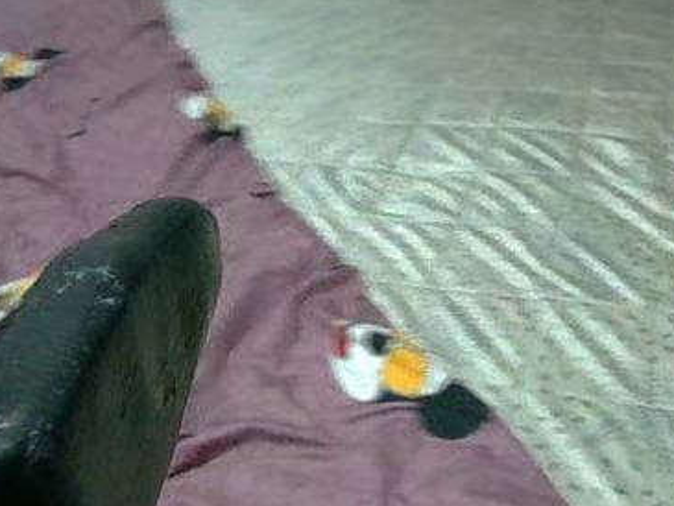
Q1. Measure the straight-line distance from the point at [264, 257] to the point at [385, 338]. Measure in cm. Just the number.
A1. 13.1

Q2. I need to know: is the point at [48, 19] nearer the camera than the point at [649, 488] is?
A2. No

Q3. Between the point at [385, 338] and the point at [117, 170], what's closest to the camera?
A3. point at [385, 338]

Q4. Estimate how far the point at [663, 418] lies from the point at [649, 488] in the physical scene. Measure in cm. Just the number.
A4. 5.9

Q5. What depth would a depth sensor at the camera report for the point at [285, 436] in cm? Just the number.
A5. 50.8

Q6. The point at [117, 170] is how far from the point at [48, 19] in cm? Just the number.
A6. 39.2

